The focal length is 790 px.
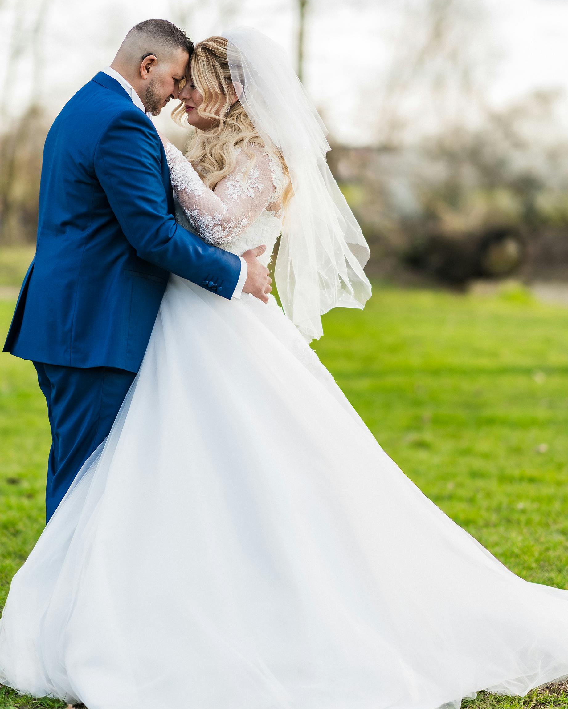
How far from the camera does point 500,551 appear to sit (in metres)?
4.42

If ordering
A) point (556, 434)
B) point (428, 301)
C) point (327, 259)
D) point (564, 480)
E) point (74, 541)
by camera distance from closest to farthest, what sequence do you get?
point (74, 541), point (327, 259), point (564, 480), point (556, 434), point (428, 301)

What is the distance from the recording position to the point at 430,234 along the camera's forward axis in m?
19.6

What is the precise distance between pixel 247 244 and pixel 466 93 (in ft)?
61.6

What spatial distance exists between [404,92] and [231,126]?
17839mm

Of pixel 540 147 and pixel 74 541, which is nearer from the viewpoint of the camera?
pixel 74 541

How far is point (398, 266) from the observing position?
19.6 m

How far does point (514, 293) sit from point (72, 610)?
54.4ft

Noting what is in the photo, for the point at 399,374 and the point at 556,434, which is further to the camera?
the point at 399,374

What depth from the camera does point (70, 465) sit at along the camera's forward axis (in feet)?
9.89

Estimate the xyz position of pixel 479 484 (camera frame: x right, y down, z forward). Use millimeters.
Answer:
(1453, 963, 5881)

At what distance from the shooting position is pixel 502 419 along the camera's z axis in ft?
25.9

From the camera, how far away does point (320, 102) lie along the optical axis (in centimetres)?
1585

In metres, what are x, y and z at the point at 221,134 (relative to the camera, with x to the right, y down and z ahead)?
(-0.25, -0.88, 3.17)

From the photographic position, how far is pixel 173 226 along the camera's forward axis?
280cm

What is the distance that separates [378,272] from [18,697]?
17426 mm

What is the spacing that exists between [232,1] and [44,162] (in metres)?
12.5

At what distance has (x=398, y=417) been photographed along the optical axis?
8.06m

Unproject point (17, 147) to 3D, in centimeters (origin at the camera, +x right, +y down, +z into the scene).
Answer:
(-677, -526, 2013)

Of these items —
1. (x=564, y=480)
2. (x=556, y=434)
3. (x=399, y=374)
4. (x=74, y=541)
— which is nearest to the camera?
(x=74, y=541)

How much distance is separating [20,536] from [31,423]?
126 inches

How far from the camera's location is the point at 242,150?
3125mm
